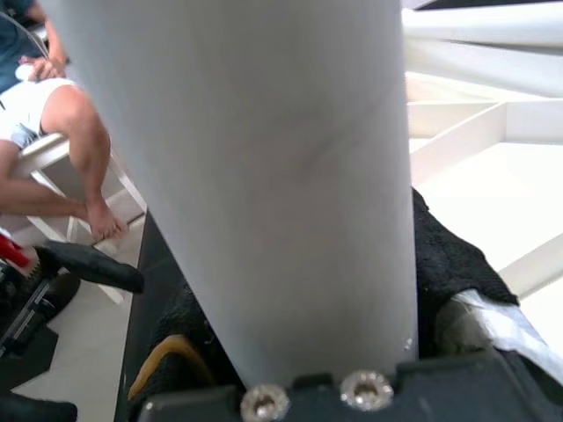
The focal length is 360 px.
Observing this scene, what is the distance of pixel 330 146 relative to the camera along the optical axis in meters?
0.052

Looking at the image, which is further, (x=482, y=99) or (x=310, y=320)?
(x=482, y=99)

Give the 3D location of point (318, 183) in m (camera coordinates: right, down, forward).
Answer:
(0.005, -0.004, 0.054)

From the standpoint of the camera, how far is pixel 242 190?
0.053 metres

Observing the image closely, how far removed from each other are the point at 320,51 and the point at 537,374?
6.4 centimetres

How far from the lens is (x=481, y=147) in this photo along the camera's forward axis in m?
0.284

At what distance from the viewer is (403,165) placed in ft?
0.199

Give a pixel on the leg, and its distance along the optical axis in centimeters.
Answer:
[264, 175], 5.2 centimeters

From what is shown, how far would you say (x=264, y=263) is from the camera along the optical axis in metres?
0.060

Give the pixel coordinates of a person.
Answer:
(61, 132)

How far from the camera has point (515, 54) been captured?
0.320 metres

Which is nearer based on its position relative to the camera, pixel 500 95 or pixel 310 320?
pixel 310 320

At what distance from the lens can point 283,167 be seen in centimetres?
5.2

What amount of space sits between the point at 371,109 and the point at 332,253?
24mm

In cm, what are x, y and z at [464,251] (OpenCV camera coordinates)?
(3.5, 0.9, 6.8)

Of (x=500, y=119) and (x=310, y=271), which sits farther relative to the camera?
(x=500, y=119)

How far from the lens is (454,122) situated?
11.67 inches

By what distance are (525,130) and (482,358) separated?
275 millimetres

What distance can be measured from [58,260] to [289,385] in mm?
233
